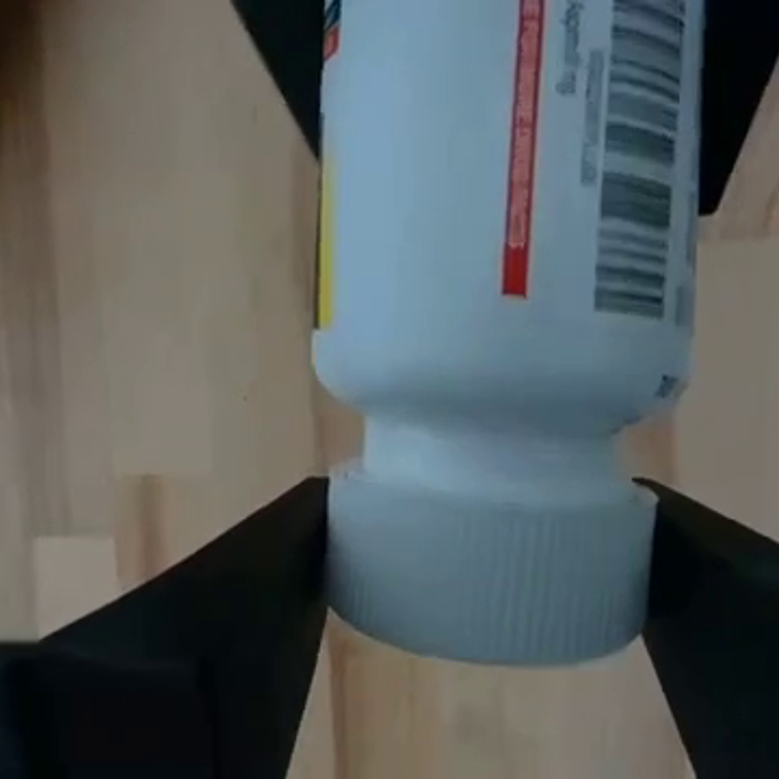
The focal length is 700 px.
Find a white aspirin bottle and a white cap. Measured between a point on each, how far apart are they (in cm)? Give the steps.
White aspirin bottle: at (513, 104), depth ≈ 7.4 cm
White cap: at (474, 581), depth ≈ 8.0 cm
Gap in the image plane ≈ 5.2 cm
Depth gap = 8.0 − 7.4 = 0.6 cm
Distance = √(gap in the image plane² + depth gap²) = √(5.2² + 0.6²) = 5.2 cm
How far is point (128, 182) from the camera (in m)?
0.291
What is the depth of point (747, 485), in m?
0.256
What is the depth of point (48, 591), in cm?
30.6
